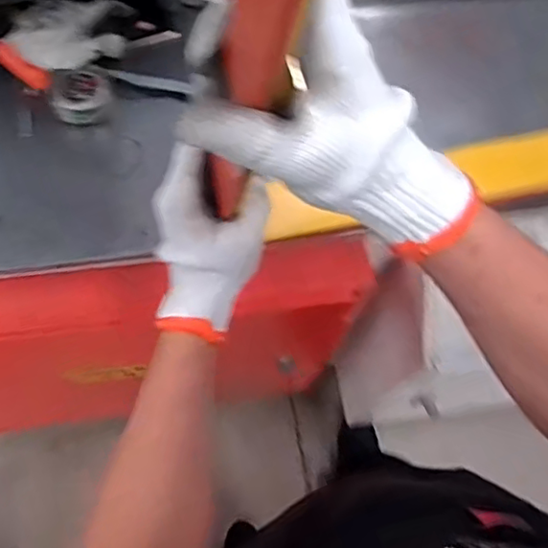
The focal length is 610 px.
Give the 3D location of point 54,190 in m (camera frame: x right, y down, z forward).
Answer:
(-0.239, -0.092, 0.642)

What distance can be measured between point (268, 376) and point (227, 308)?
1.030 metres

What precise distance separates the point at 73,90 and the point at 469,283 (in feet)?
1.659

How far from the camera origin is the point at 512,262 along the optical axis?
31.3cm

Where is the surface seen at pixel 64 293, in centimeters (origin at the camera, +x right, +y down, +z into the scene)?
(-23.6, 2.0, 67.9)

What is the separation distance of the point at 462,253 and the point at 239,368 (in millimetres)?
1169

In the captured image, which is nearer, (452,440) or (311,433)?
(452,440)

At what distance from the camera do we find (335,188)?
0.279 metres

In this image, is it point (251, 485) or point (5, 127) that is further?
point (251, 485)

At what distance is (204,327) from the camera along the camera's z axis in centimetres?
43.8

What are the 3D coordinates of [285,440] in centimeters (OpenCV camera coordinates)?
(2.3, 37.8, 146.6)

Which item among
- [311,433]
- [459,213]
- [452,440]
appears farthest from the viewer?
[311,433]

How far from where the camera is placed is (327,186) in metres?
0.276

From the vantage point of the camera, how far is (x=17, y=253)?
2.050ft

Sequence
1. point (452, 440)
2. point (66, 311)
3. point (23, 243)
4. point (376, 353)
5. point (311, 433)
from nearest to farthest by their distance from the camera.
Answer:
point (23, 243)
point (66, 311)
point (452, 440)
point (376, 353)
point (311, 433)

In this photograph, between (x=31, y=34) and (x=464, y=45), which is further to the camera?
(x=464, y=45)

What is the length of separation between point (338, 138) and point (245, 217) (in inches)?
6.51

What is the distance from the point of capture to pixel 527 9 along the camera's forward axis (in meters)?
0.784

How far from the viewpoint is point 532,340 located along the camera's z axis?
0.327 metres

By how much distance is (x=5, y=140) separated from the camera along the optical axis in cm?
64.9

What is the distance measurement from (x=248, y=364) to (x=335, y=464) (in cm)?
29.4

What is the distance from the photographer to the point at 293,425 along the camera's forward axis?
148.2 cm

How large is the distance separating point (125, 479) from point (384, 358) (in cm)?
95.6
